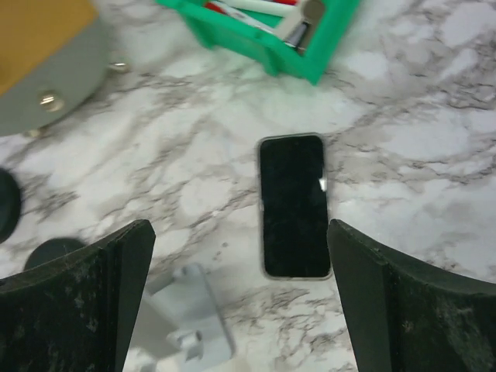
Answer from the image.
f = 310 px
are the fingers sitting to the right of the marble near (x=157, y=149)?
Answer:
yes
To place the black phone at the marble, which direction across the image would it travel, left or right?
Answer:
left
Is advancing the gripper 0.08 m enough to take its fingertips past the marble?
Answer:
no
